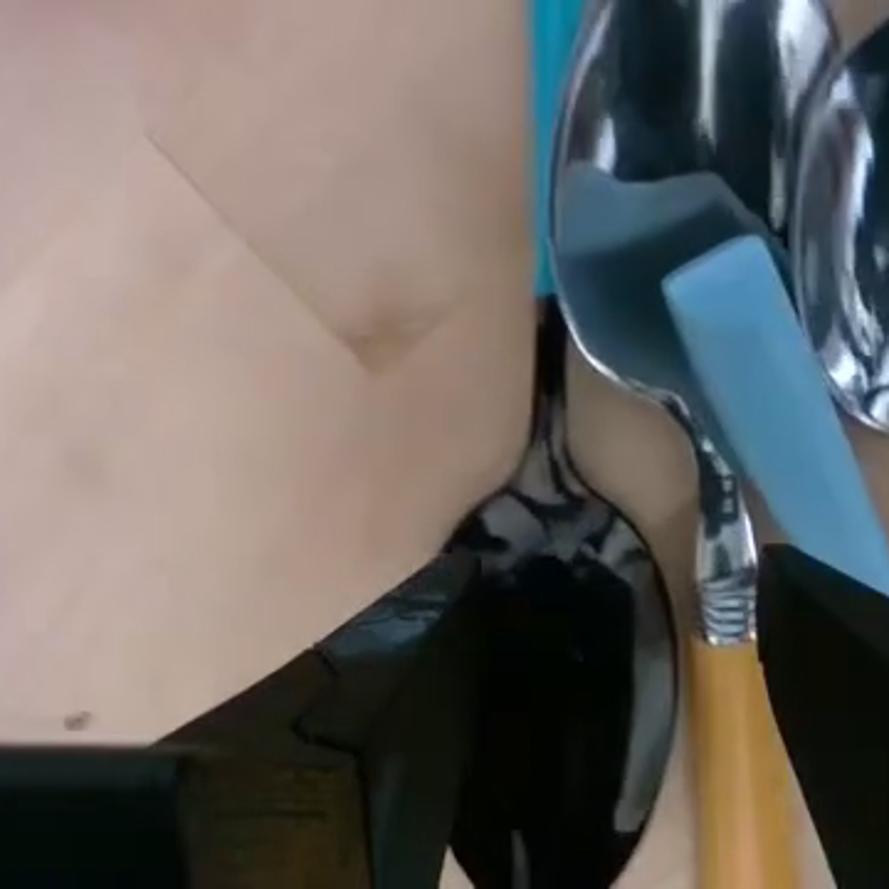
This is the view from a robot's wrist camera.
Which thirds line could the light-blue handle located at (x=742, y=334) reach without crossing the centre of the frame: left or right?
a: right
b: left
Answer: a
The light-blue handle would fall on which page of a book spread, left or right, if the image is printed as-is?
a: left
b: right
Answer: b
